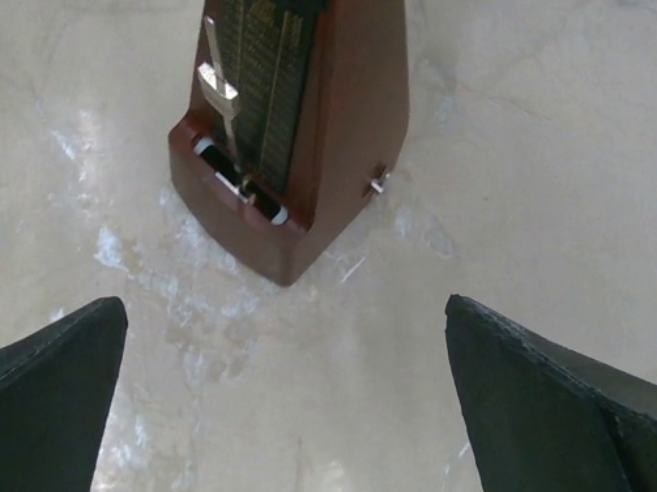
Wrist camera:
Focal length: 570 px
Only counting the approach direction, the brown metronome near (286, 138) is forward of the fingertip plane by 84mm.
